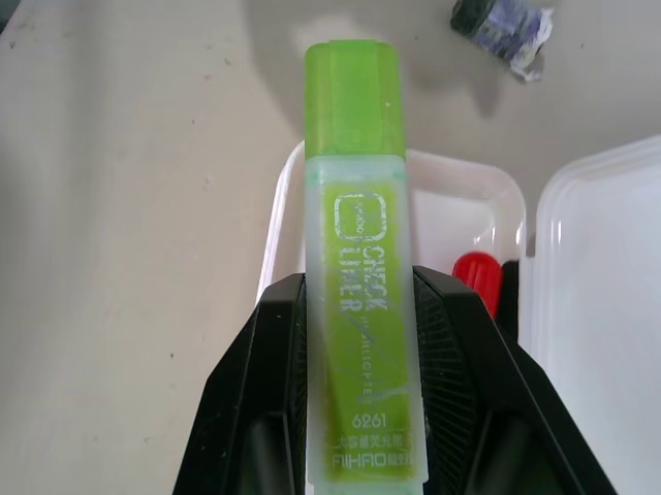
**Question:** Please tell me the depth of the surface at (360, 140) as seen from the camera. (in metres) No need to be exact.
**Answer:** Roughly 0.10 m from the viewpoint.

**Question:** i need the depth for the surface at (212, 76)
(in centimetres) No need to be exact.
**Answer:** Around 16 cm.

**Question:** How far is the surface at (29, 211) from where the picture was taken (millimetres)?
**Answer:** I'd estimate 140 mm.

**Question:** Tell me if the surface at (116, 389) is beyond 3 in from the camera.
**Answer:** Yes.

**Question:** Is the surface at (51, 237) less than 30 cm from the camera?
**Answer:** Yes.

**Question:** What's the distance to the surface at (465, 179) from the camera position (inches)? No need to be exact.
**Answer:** Somewhere near 6 in.

